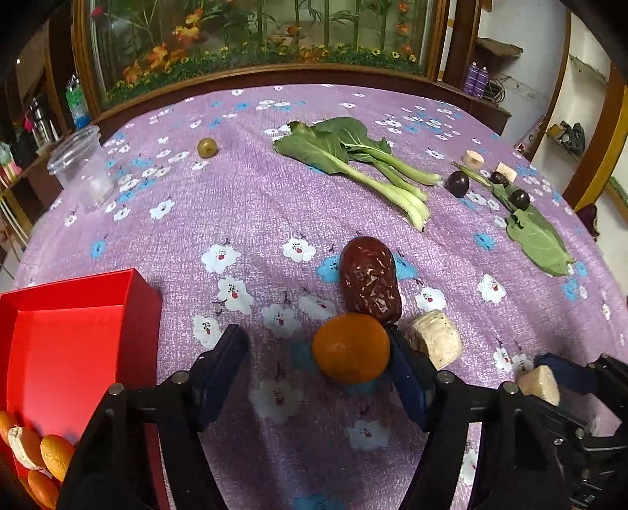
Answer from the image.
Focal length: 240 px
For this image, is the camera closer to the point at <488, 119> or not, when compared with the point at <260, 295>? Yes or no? No
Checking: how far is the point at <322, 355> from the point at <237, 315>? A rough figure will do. About 57 mm
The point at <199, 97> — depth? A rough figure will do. About 384 mm
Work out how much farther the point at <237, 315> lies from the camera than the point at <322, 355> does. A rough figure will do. About 33 mm
